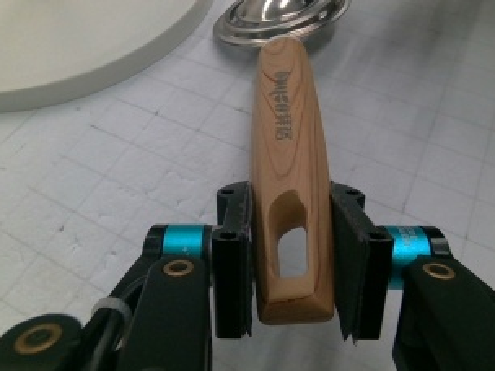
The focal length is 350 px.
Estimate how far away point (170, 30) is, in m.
0.185
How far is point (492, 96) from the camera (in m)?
0.167
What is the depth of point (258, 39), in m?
0.178
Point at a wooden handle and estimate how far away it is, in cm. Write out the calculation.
Location: (289, 174)
Edges: (253, 182), (328, 178)
Size in the image = sqrt((328 - 253)**2 + (182 - 178)**2) = 75 px
Real size ~ 2.0 cm
Depth = focal length * real size / size in the image = 350 * 2.0 / 75 = 9.3 cm
